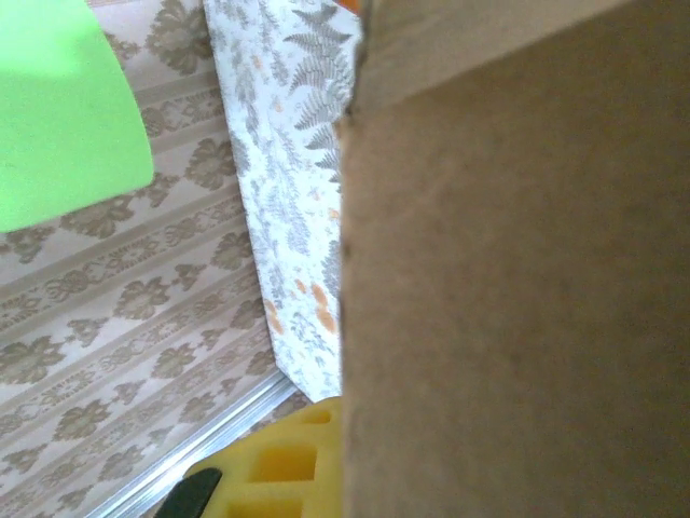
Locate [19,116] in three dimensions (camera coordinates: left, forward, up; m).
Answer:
(0.096, 0.121, 0.042)

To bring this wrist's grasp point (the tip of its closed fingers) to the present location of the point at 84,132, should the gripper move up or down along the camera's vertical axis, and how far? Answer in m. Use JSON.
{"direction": "up", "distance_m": 0.076}

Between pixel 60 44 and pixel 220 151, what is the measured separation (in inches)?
15.53

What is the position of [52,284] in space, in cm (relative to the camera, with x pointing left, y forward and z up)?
(31.5, 44.3, -2.7)

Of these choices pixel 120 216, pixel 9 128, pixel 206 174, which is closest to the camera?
pixel 9 128

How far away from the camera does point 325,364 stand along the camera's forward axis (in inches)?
24.23

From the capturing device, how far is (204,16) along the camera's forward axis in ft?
1.364

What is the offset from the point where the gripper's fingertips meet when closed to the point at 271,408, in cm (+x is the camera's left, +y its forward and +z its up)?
(15.2, 72.9, -25.7)

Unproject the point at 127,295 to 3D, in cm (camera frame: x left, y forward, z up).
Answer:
(27.3, 51.7, -4.5)

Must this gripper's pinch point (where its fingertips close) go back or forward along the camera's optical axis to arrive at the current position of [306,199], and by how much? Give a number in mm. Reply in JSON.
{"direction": "forward", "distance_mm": 334}

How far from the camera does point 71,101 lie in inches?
5.05

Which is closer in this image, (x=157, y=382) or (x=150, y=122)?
(x=150, y=122)

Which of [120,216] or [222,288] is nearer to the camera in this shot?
[120,216]

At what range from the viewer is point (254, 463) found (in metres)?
0.067

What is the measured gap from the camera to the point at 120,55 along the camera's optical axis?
0.383m

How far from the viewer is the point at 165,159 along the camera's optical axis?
0.463m

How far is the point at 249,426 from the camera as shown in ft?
2.611

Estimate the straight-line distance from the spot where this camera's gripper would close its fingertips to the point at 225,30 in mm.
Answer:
402

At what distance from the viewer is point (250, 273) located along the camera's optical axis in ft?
2.145

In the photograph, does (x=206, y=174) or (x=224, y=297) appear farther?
(x=224, y=297)

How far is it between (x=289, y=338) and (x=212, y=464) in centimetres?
62.2

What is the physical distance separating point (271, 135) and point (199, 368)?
432 mm

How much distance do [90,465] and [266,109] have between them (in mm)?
582

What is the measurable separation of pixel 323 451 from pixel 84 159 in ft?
0.419

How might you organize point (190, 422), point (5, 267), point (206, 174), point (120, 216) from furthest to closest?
point (190, 422) → point (206, 174) → point (120, 216) → point (5, 267)

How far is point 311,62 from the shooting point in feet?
1.065
